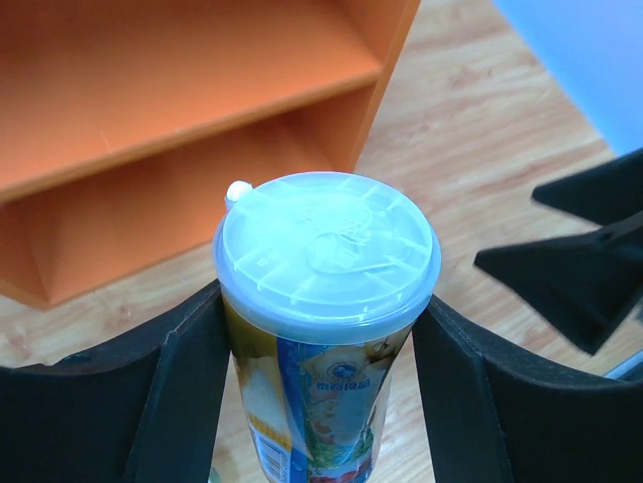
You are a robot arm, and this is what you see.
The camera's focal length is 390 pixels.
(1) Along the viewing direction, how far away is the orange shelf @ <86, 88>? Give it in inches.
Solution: 10.0
